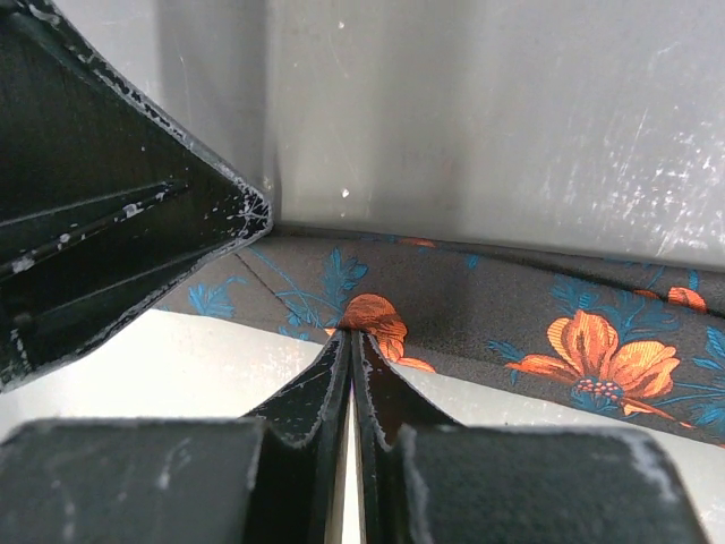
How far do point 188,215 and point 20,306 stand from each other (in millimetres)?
41

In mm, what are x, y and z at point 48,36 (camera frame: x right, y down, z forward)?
(-54, -41, 75)

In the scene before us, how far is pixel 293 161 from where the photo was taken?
0.140m

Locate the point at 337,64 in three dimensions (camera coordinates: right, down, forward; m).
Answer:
(-0.007, -0.060, 0.124)

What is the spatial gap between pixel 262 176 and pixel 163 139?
0.157ft

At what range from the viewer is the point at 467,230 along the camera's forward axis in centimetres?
13.3

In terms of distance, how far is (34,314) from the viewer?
3.36 inches

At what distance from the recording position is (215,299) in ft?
0.508

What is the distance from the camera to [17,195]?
0.263 feet

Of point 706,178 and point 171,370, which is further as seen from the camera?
point 171,370

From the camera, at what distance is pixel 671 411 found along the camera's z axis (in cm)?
12.2

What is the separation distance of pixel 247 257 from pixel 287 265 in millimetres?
14

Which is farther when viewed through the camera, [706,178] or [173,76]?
[173,76]

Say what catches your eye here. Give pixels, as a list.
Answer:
- floral tie (510, 312)

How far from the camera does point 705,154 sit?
0.108 metres

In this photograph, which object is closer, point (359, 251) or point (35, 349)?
point (35, 349)

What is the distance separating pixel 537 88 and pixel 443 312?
0.065 m

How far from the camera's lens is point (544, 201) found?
12.3 centimetres
